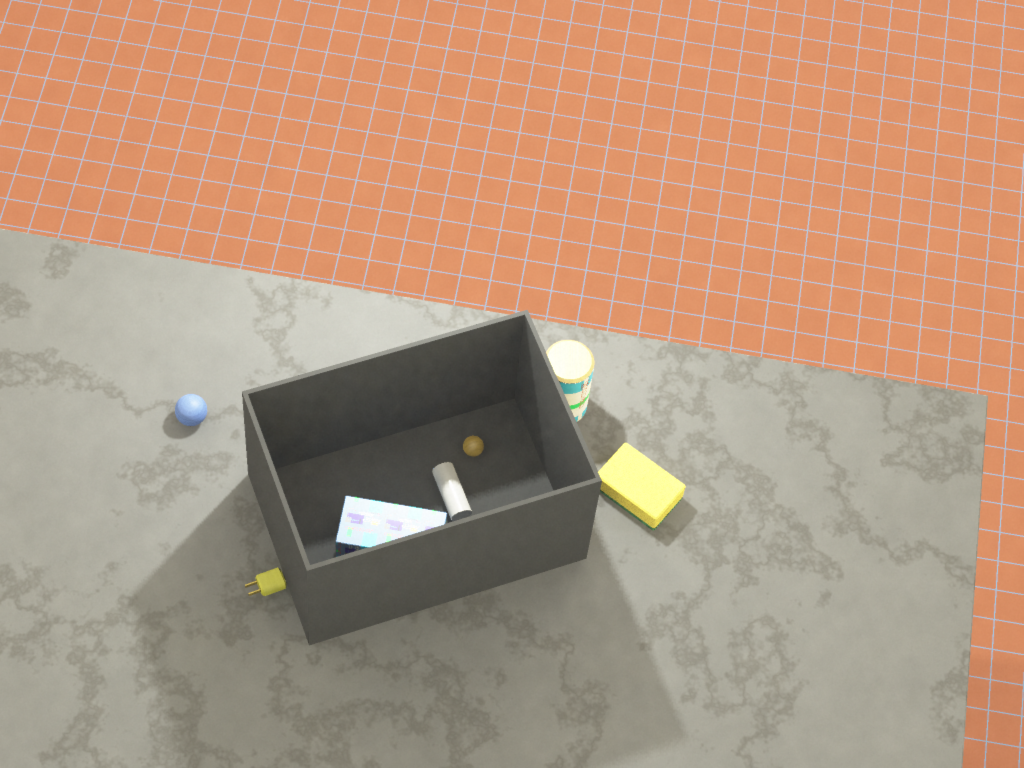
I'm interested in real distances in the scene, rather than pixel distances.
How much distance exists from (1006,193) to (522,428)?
5.026 feet

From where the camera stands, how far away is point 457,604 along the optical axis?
10.154 feet

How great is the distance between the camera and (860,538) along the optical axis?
125.13 inches

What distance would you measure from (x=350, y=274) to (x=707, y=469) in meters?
1.191

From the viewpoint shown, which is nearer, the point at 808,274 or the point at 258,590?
the point at 258,590

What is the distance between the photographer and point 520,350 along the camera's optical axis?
10.299 ft

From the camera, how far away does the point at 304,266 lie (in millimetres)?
4231

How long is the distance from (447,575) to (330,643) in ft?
0.583

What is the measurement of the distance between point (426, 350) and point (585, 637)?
422 millimetres

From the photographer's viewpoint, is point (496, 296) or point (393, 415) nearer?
point (393, 415)

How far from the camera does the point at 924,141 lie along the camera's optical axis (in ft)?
14.601

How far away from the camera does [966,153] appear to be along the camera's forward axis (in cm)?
444.3

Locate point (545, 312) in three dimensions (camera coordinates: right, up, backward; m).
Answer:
(0.059, 0.125, -4.214)

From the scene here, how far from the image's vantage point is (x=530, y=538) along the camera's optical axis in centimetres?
301.9

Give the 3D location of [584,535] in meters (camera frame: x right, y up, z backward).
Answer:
(0.093, -0.194, -3.072)

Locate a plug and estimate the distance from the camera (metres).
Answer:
(269, 582), 3.073 metres

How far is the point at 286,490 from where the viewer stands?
3159 mm

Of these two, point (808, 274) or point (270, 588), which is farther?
point (808, 274)
